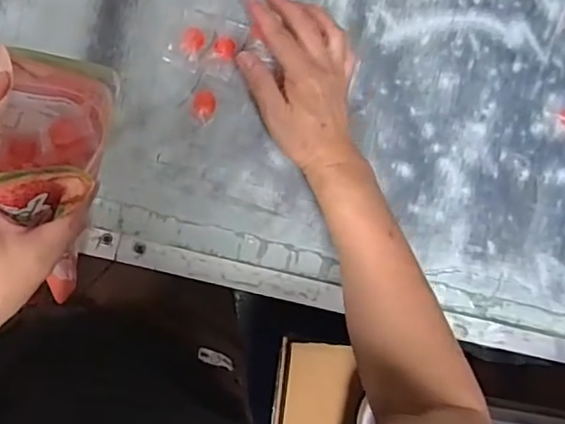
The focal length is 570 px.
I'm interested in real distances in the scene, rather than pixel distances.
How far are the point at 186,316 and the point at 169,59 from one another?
265 mm

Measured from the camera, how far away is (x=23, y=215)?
33.1 cm

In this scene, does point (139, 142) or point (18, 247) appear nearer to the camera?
point (18, 247)

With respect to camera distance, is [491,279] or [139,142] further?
[491,279]

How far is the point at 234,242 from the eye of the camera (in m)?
0.533

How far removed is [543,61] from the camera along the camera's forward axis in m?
0.639

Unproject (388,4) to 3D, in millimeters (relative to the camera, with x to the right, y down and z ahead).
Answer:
(101, -207, 584)

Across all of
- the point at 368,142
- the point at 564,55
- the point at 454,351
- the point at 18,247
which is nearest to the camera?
the point at 18,247

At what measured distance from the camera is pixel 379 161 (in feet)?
1.908

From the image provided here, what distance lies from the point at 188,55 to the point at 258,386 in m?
0.699

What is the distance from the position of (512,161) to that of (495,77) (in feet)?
0.287

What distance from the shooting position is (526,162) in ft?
2.073

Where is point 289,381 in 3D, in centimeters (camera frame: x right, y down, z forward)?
(0.4, 21.8, 76.0)

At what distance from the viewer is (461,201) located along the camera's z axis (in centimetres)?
60.7

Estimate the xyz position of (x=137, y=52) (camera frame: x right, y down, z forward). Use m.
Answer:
(-0.134, -0.147, 0.504)

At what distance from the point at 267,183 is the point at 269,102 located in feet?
0.289

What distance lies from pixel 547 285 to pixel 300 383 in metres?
0.314

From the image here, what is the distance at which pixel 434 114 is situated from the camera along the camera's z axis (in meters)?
0.598

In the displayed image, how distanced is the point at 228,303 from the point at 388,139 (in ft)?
0.820

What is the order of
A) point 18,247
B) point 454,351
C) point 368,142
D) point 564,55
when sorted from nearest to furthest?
1. point 18,247
2. point 454,351
3. point 368,142
4. point 564,55

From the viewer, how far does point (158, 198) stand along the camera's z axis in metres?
0.511

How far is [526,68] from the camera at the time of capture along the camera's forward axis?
0.633m

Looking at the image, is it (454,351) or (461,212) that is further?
(461,212)
